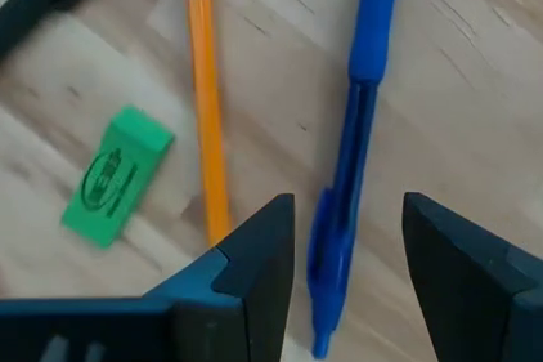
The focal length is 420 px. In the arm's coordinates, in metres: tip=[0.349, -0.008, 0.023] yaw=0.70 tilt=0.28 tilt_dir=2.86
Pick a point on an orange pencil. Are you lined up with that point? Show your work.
Orange pencil: at (205, 111)
Where the gripper would land: (359, 185)
Gap right in the picture ≈ -0.050 m
Gap up in the picture ≈ 0.024 m
Picture right, in the arm's axes = (cos(yaw), sin(yaw)) = (cos(0.70), sin(0.70)) = (0.765, 0.644)
Picture up, in the arm's axes = (-sin(yaw), cos(yaw)) = (-0.644, 0.765)
Move = gap right × picture right + gap up × picture up = -0.050 × (0.765, 0.644) + 0.024 × (-0.644, 0.765) = (-0.054, -0.014) m
New position = tip + move = (0.349, -0.008) + (-0.054, -0.014) = (0.295, -0.022) m
Length of the move = √((-0.054)² + (-0.014)²) = 0.056 m
Lined up (within 0.02 m)? 0.056 ≥ 0.02, so no
